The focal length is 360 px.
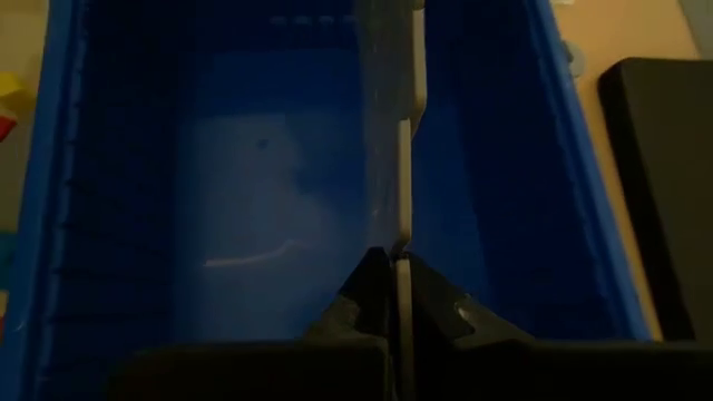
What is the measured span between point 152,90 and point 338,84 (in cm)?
22.0

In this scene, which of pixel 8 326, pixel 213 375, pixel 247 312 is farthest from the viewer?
pixel 247 312

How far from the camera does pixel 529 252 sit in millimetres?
353

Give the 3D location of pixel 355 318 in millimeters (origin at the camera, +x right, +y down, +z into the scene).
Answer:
(-1, 21, 64)

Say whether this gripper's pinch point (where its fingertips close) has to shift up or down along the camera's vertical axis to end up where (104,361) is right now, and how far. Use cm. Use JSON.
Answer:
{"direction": "down", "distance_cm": 11.3}

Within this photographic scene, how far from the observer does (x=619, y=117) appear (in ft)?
1.673

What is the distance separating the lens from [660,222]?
17.63 inches

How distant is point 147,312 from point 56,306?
105 mm

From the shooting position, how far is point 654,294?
449 mm

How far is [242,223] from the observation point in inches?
16.55

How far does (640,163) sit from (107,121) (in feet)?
2.059

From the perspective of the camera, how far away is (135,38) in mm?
364

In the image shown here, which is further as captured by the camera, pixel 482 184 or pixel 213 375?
pixel 482 184

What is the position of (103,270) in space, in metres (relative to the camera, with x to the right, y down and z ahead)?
(-0.217, 0.059, 0.298)

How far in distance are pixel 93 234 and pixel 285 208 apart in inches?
7.47

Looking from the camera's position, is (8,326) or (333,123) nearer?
(8,326)

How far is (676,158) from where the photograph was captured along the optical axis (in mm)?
483

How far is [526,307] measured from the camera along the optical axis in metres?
0.360

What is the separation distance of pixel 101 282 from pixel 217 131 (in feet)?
0.727

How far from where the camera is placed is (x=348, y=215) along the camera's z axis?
427 millimetres

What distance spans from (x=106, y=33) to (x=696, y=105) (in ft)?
2.471

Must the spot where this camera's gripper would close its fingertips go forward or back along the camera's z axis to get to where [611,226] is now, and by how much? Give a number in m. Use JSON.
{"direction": "forward", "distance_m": 0.175}

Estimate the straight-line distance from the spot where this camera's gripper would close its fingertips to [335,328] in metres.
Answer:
0.051

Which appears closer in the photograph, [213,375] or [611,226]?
[213,375]

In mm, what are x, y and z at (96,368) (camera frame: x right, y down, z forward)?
(-209, 133, 280)

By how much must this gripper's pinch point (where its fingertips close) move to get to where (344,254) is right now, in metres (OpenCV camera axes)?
(-0.028, 0.044, 0.306)

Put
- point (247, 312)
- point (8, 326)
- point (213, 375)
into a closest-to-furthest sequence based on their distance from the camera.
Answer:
point (213, 375) < point (8, 326) < point (247, 312)
